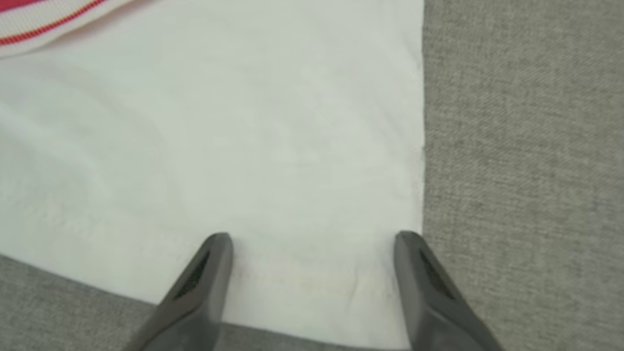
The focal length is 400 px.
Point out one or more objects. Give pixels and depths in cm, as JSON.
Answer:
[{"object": "white sleeve", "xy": [208, 125], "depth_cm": 11.3}]

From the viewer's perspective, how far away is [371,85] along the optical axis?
4.42 inches

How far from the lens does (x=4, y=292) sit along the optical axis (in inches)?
4.09

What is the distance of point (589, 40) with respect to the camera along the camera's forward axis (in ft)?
0.393

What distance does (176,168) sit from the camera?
0.110 metres

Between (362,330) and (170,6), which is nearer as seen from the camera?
(362,330)

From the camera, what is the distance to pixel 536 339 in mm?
91

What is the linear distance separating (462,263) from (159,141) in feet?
0.282

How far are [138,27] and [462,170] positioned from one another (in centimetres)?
10.1

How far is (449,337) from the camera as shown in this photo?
0.073 m

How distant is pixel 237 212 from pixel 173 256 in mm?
20

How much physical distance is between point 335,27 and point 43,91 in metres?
0.084

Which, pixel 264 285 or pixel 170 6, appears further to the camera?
pixel 170 6

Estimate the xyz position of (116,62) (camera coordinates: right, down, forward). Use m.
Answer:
(-0.057, -0.033, 0.118)

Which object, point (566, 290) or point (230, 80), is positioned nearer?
point (566, 290)

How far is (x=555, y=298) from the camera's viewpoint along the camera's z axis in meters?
0.094

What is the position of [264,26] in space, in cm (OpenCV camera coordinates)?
(-1.4, -4.3, 11.9)

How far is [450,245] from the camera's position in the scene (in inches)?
3.93
